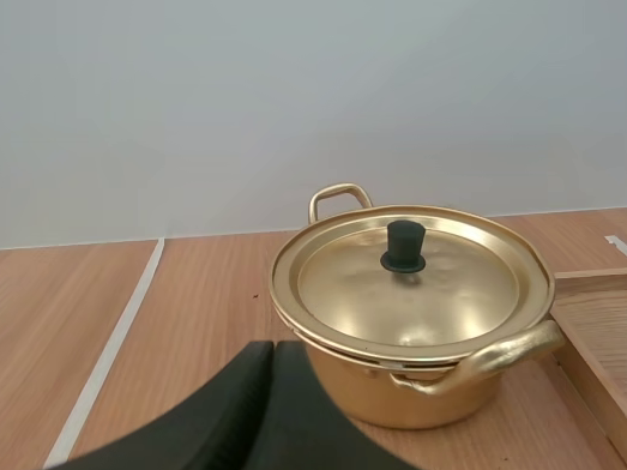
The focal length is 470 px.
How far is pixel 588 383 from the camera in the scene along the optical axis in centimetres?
27.5

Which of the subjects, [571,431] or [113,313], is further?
[113,313]

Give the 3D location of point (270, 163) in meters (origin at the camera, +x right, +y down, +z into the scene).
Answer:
(-0.043, -0.071, 0.468)

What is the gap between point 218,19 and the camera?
15.81 inches

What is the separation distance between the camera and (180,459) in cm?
6.2

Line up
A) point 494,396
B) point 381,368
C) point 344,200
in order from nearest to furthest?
point 381,368
point 494,396
point 344,200

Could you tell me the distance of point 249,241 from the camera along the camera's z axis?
490 millimetres

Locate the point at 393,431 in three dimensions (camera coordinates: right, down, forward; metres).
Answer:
(0.047, 0.115, 0.271)

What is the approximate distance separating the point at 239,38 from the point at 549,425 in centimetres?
37.6

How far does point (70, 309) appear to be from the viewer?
40.3 cm

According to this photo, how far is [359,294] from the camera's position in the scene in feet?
0.891

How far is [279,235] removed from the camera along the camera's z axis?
1.628 ft

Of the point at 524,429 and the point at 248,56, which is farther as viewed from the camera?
the point at 248,56

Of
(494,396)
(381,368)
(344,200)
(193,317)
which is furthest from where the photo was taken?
(344,200)

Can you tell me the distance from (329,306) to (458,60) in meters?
0.281

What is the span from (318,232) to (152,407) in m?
0.161

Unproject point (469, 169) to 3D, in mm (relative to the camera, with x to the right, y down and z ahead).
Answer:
(160, -67, 478)

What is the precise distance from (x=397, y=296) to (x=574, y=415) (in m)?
0.130

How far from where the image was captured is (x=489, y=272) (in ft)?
0.920

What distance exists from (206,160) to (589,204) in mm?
409

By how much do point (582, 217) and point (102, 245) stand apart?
511 millimetres

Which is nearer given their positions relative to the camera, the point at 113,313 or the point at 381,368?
the point at 381,368

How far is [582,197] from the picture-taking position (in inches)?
19.53
